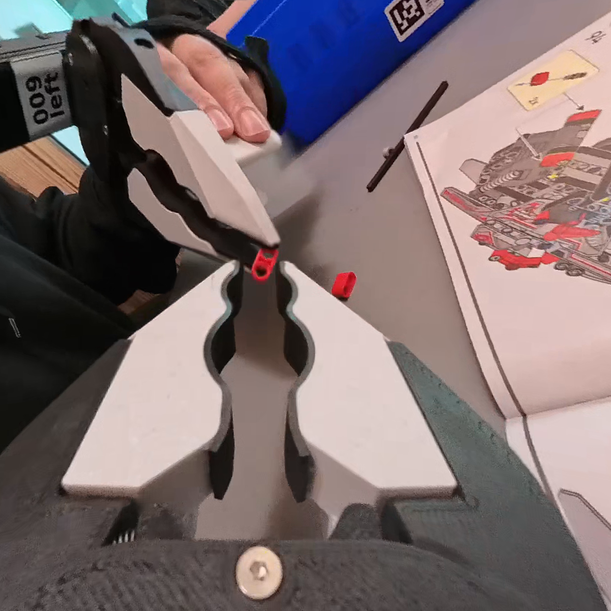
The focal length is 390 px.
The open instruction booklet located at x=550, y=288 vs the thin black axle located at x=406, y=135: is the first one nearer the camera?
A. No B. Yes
B
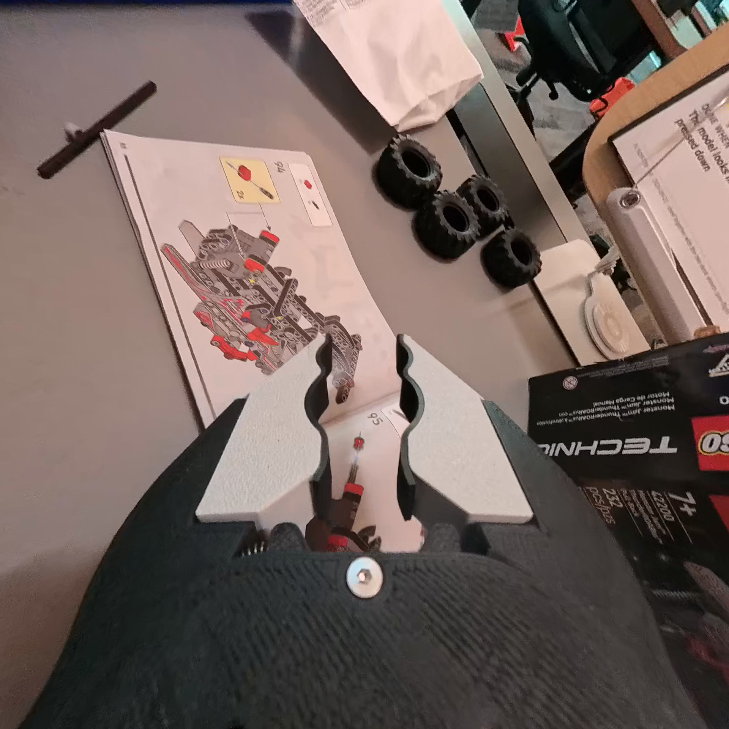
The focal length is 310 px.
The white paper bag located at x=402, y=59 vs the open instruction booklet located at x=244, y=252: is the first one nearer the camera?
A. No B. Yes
A
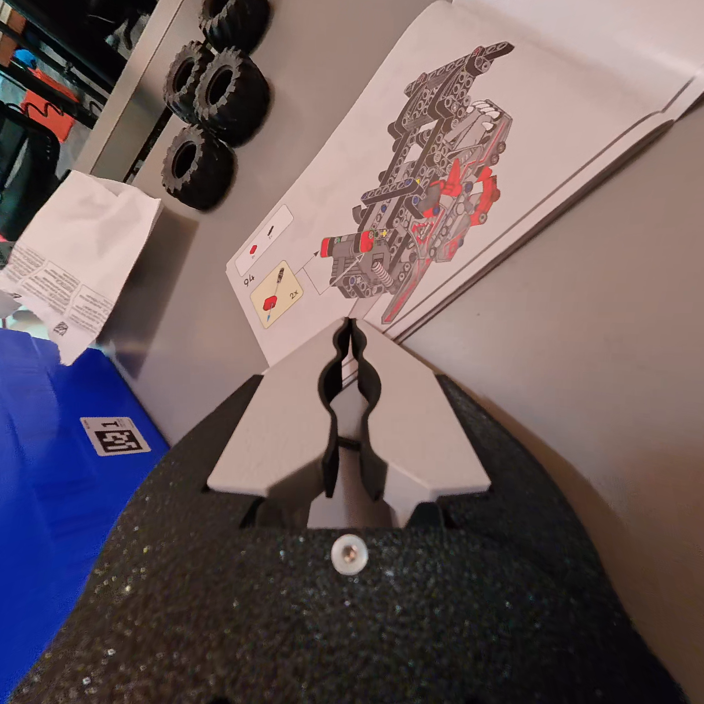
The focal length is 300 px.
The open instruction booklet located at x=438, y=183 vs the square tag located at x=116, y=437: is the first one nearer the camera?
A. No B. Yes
B
